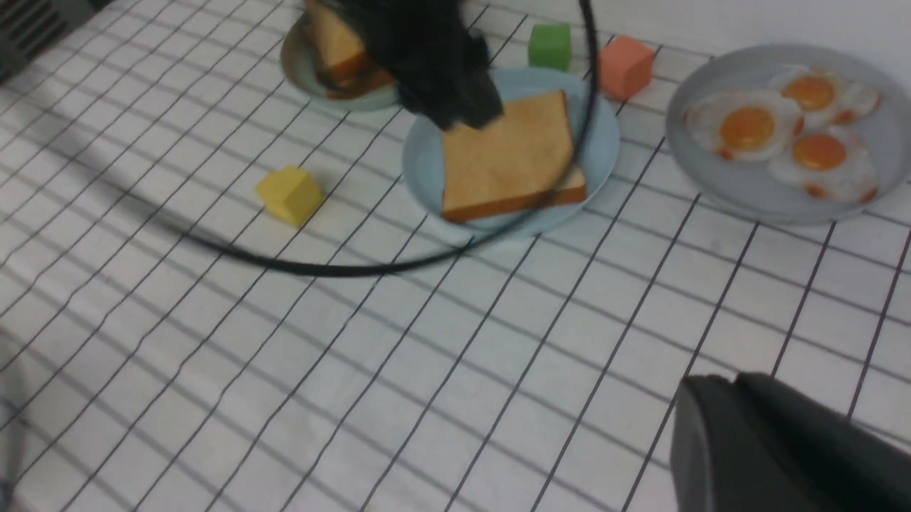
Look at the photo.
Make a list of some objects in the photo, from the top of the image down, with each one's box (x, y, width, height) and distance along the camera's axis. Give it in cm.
- green block: [528, 25, 44, 46], 58.9 cm
- red block: [599, 36, 55, 65], 55.7 cm
- gray plate: [665, 44, 246, 179], 50.3 cm
- fried egg: [769, 66, 111, 64], 52.7 cm
- blue plate: [402, 68, 218, 169], 57.3 cm
- fried egg: [685, 90, 119, 72], 52.6 cm
- bread slice: [442, 91, 144, 132], 53.1 cm
- fried egg: [768, 127, 110, 76], 49.6 cm
- yellow block: [256, 166, 67, 61], 54.7 cm

